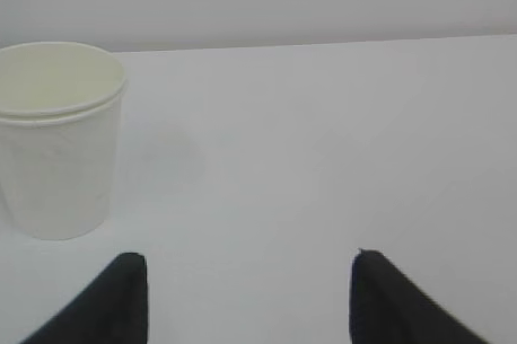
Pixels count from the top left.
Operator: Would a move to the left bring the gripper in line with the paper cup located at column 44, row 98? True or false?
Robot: true
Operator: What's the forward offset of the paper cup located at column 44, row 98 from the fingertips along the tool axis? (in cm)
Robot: 18.2
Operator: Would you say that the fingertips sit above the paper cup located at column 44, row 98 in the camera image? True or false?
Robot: false
